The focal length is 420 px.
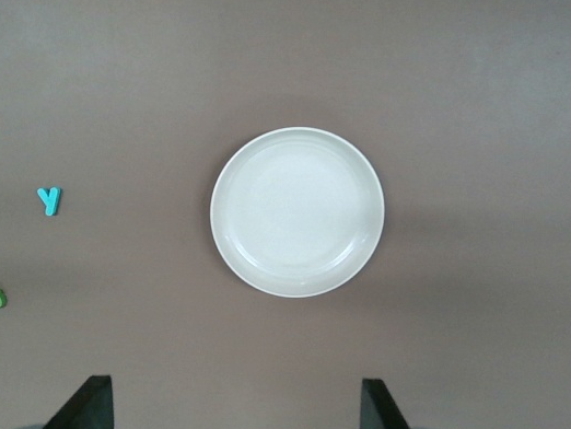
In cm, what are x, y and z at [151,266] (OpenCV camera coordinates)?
(-16.5, 6.4, 51.2)

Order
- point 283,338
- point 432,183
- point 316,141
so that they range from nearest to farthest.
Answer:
point 316,141, point 432,183, point 283,338

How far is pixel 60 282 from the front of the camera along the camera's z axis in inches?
20.09

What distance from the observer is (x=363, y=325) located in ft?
1.782

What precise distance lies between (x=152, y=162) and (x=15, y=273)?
0.736 ft

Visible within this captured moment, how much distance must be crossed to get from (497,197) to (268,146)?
0.281 m

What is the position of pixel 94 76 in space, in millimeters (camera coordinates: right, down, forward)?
(-210, -152, 462)

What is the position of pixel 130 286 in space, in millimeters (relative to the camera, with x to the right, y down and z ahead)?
(-193, 89, 516)

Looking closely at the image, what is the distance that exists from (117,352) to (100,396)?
44.8cm

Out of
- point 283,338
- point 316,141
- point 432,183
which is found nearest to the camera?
point 316,141

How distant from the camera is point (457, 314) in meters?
0.546

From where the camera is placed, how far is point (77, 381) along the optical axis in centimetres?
54.1

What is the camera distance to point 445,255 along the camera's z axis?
1.733 ft

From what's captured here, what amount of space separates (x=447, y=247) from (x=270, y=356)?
0.263 meters

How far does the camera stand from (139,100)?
0.470m

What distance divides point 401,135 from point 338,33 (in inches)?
5.21

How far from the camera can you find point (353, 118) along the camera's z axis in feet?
1.599

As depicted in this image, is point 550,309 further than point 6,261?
Yes

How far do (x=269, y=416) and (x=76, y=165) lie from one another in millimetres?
409

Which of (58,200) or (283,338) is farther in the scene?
(283,338)

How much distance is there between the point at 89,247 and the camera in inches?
19.79

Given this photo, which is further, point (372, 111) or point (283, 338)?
point (283, 338)

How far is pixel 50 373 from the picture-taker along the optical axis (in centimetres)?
53.7
